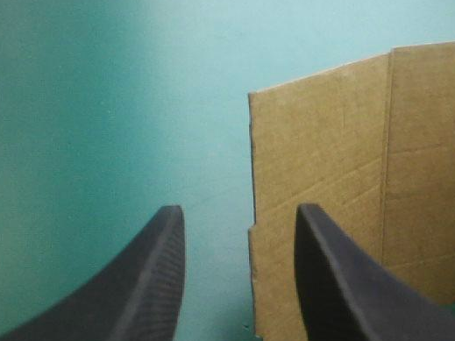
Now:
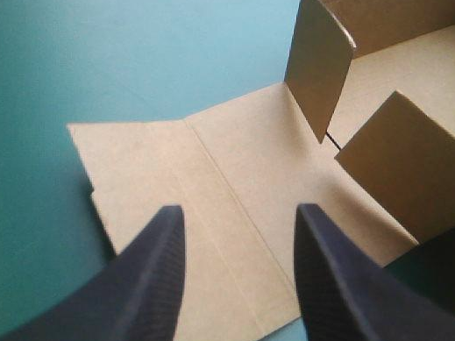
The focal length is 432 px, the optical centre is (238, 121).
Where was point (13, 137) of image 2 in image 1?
[147, 124]
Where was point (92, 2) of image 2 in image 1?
[220, 14]
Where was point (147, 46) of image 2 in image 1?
[266, 58]
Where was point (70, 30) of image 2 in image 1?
[200, 37]
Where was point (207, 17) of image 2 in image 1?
[324, 36]
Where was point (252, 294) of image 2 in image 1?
hidden
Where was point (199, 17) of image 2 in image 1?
[316, 36]
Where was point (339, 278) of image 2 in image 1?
on the gripper
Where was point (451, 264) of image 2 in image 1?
out of view
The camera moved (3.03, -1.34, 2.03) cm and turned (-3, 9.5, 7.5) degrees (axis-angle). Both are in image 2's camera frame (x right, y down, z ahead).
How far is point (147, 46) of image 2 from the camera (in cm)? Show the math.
Same point in image 1: (266, 58)
Lens distortion: small
Corrected for the turn = (266, 58) rotated by (3, -9.5, -7.5) degrees = (184, 36)
Shift in x = 184 - 147 = 37 px
Pixels from centre = 184 - 238 = -54 px
Depth = (focal length · move right - pixels from centre · move ahead) / shift = (432 · 3.03 - (-54) · 2.03) / 37 = (1308.96 - (-109.62)) / 37 = 1418.58 / 37 = 38.3 cm
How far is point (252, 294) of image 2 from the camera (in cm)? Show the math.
Same point in image 1: hidden, so can't triangulate
Depth ≈ 26.3 cm
